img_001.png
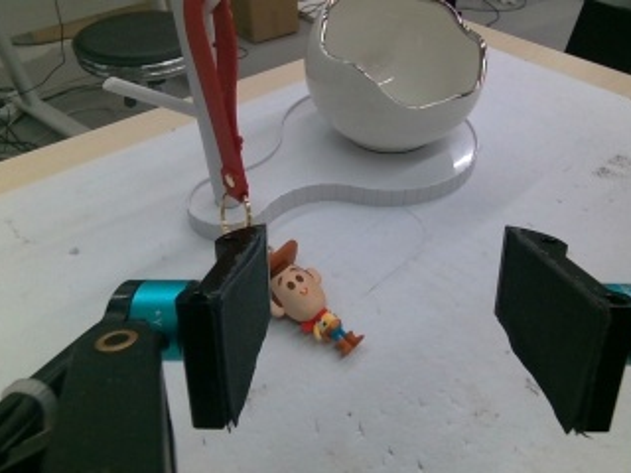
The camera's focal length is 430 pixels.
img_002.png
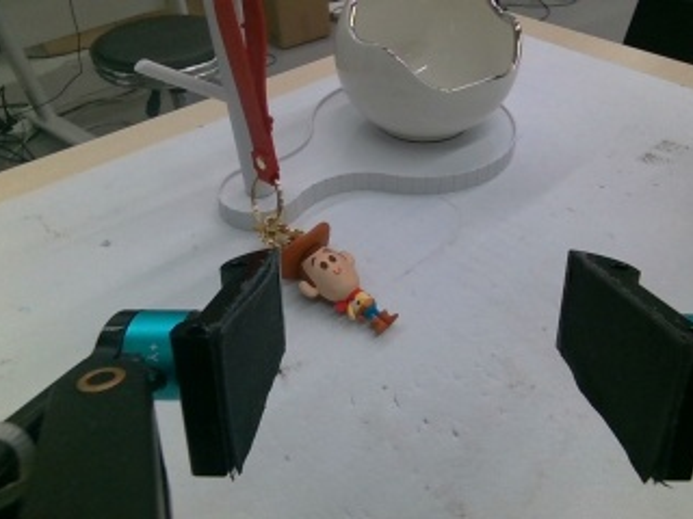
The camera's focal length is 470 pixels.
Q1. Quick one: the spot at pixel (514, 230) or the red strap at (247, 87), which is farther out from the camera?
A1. the spot at pixel (514, 230)

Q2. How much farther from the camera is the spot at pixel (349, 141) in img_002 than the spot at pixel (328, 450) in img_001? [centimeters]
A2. 16.8 centimeters

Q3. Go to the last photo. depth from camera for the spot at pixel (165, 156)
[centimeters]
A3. 37.8 centimeters

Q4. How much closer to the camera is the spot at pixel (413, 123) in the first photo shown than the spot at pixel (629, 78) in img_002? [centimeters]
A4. 17.2 centimeters

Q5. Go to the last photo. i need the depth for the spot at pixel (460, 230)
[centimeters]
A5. 30.5 centimeters

